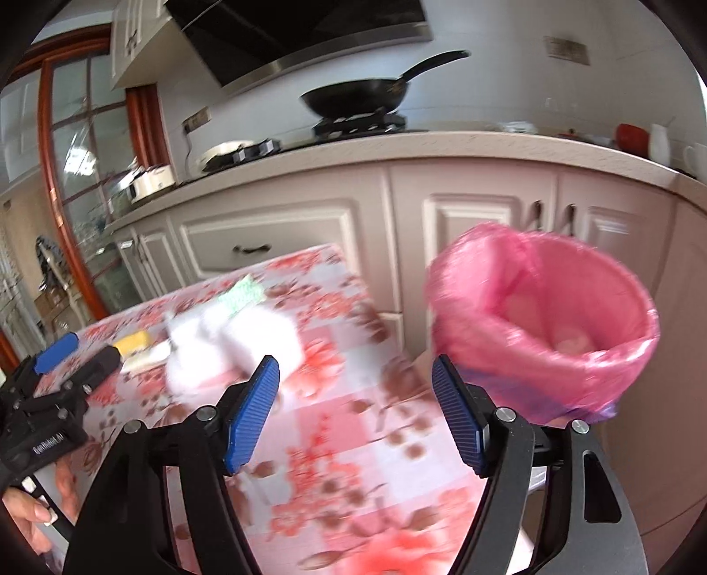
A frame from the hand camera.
Q: distance between the pink-lined trash bin at column 544, row 327 and the surface at column 323, row 401 (inches)?
About 12.6in

What distance is the pink-lined trash bin at column 544, row 327 from the camera at (inches)?
About 12.8in

Checking: how far is the surface at column 281, row 232 from my camera right now (inches)?
About 23.1in

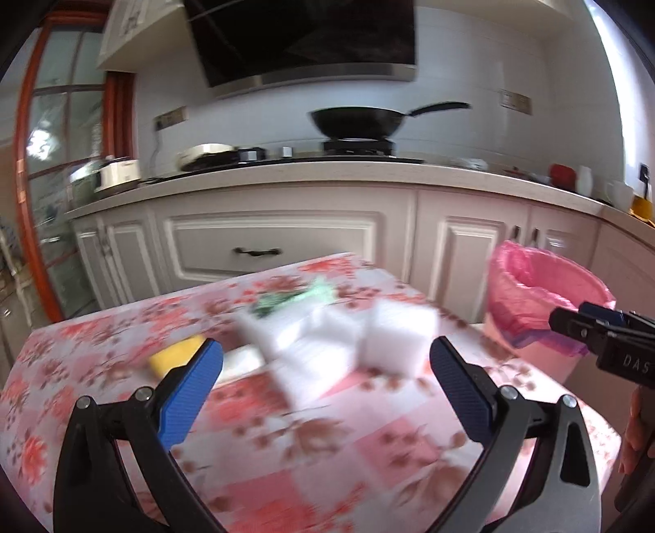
Q: distance between the floral tablecloth at column 319, row 451 and the yellow block at column 175, row 354 (inches)?
About 6.6in

What distance is the yellow block at column 175, row 354 from the camera at (inches)?
About 8.5in

Checking: how far is the black pan at column 356, row 121 from my camera right now (inches)?
About 23.6in

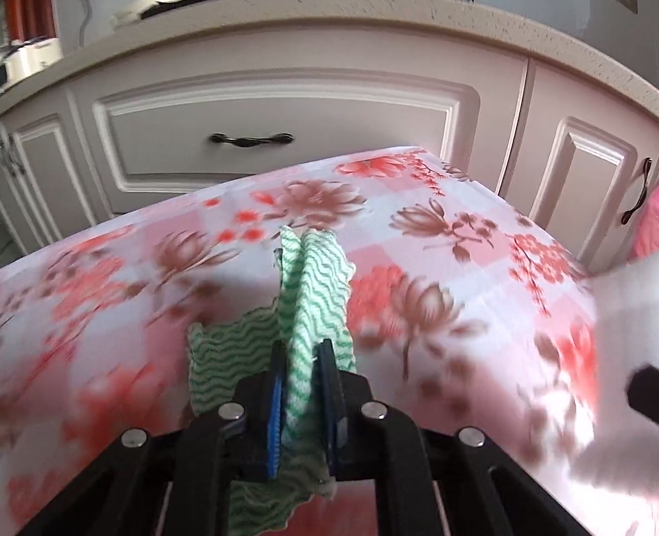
Q: distance between the flowered table at column 47, row 346 and the green cloth at column 312, row 295 (inches)?
About 7.5in

What distance is the green cloth at column 312, row 295 from the camera at (inches)?
About 4.5in

Checking: how far is the surface at column 467, row 266 from my camera right now (inches)?
About 8.4in

